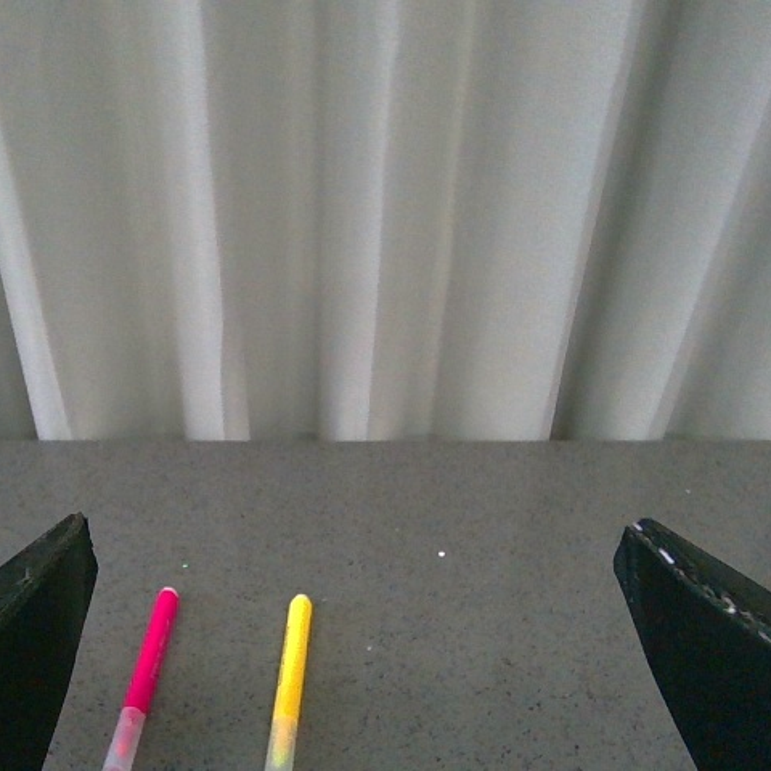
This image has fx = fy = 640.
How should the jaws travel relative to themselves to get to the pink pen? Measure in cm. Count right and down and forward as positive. -9.8, +28.0, +21.0
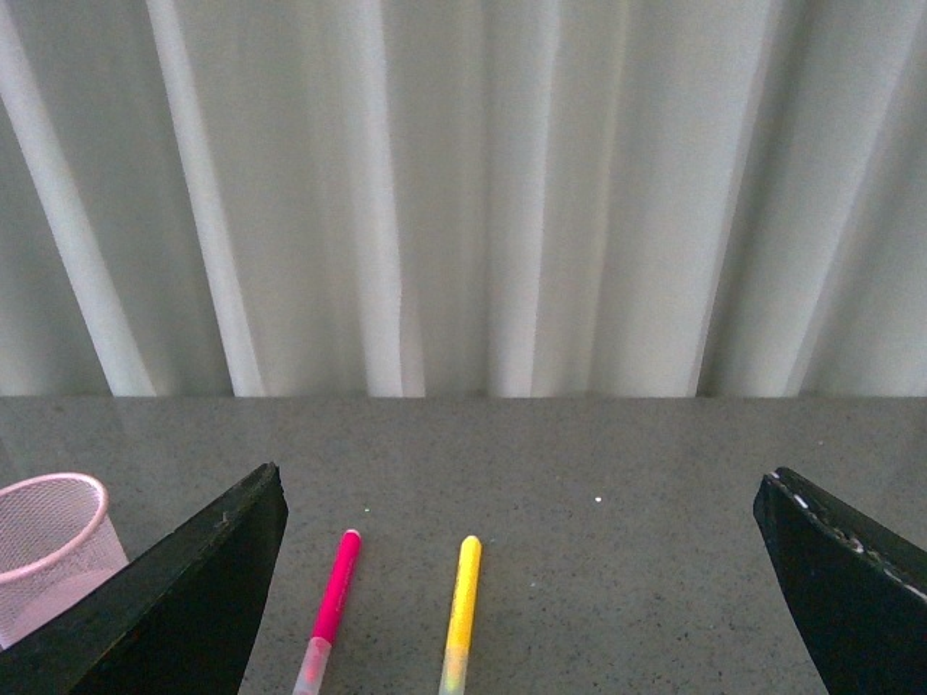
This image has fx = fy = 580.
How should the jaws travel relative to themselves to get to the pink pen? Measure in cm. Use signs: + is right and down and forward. -9.8, +27.9, +19.9
